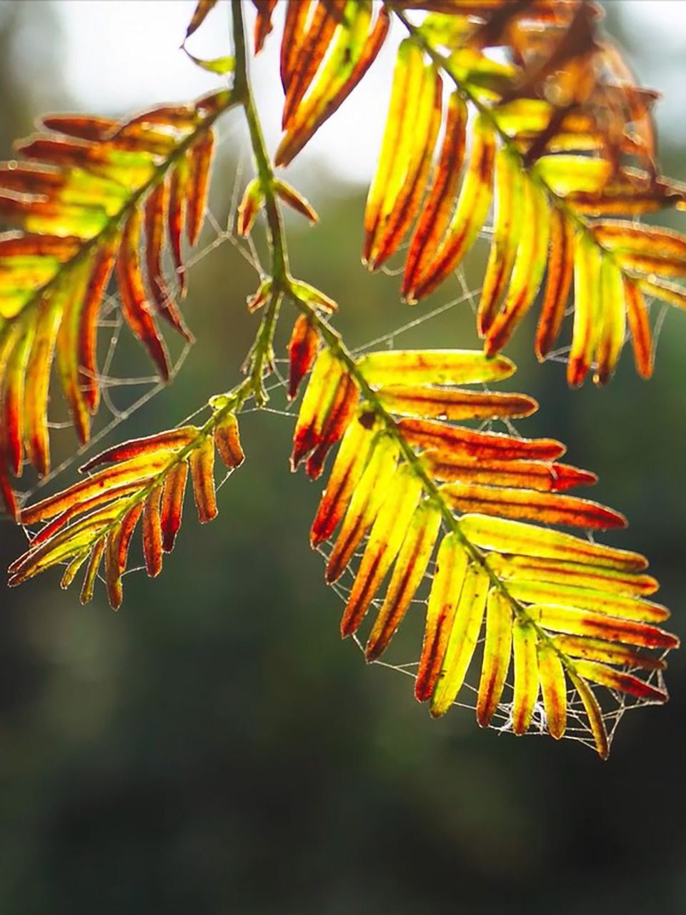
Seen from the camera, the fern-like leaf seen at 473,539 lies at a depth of 100mm.
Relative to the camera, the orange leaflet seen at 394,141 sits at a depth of 89mm.
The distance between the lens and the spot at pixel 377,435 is 98mm.
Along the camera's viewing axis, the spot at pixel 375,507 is 99mm out.
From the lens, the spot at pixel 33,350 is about 93mm away.
